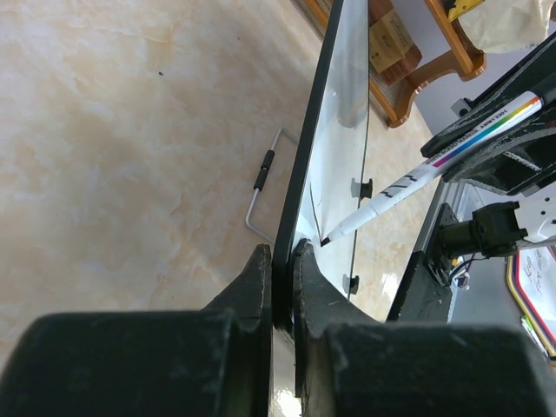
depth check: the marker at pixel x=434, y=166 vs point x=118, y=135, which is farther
The farther one is point x=118, y=135.
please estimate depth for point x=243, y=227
Looks like 361mm.
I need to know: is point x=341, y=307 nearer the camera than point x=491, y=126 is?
yes
